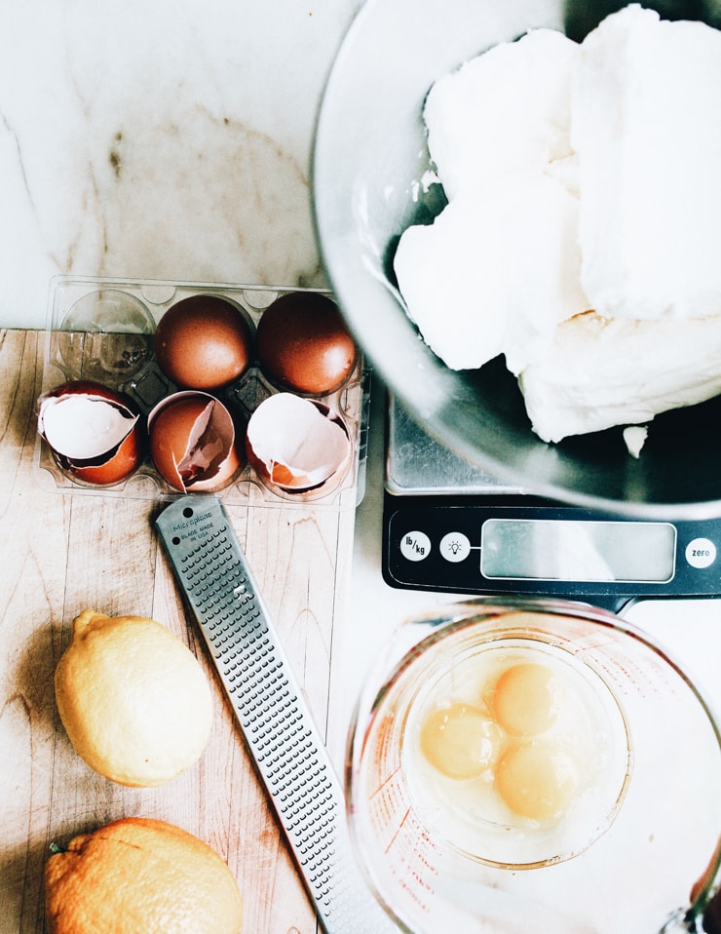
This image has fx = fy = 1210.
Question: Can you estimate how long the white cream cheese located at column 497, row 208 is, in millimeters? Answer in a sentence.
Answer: Measured along its longest side, the white cream cheese located at column 497, row 208 is about 125mm.

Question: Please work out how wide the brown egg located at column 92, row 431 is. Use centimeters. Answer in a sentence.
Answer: The brown egg located at column 92, row 431 is approximately 4.2cm in width.

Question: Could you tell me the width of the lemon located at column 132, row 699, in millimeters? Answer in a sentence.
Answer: To fit around the lemon located at column 132, row 699, the fingers should spread 63mm.

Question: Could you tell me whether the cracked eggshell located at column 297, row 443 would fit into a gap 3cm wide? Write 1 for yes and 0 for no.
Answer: 0

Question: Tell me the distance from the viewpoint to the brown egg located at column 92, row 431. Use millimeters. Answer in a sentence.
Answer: The z-distance from the camera to the brown egg located at column 92, row 431 is 528mm.

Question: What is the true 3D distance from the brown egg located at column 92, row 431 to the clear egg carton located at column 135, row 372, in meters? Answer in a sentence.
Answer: The vector from the brown egg located at column 92, row 431 to the clear egg carton located at column 135, row 372 has a length of 0.040m.

